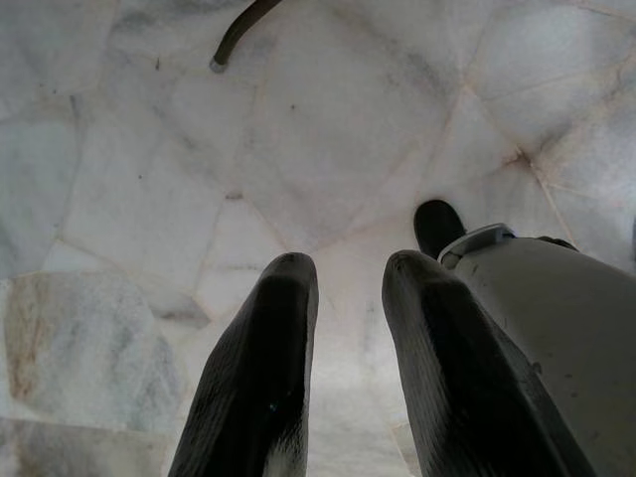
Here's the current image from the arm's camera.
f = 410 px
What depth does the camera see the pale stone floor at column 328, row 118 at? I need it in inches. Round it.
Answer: Approximately 26 in.
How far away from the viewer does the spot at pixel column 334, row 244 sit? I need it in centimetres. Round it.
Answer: It's 68 cm away.
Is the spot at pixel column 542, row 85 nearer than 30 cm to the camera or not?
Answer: No.
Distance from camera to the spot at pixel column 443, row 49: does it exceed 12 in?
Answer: Yes.
